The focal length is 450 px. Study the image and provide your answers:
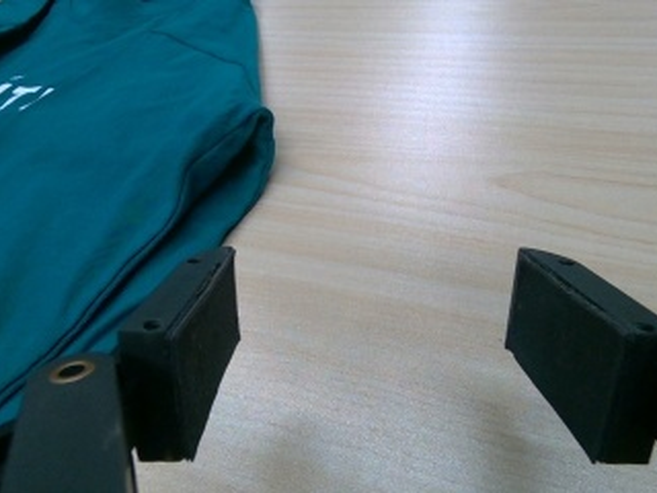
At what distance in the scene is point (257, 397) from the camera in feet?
0.406

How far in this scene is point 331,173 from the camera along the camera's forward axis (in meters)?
0.184

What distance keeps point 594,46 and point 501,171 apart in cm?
11.7

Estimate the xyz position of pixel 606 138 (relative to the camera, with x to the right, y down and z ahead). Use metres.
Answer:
(0.113, -0.044, 0.179)

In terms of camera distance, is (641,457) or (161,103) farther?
(161,103)

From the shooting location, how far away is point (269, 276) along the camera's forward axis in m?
0.152

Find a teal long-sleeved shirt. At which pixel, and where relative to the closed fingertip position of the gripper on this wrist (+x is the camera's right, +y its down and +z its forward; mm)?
[52, 185], offset (-129, -33, 81)

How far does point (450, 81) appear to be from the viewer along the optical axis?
22.2cm

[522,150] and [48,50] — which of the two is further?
[48,50]

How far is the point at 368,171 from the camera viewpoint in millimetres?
183

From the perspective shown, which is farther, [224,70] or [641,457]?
[224,70]

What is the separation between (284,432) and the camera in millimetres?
116

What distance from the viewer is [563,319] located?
0.078 metres

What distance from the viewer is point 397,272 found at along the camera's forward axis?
147 mm

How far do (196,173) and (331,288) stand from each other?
6.9cm

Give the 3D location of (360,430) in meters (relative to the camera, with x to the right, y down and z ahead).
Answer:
(0.008, 0.047, 0.115)

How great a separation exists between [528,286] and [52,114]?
0.246m

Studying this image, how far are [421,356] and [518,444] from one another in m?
0.032
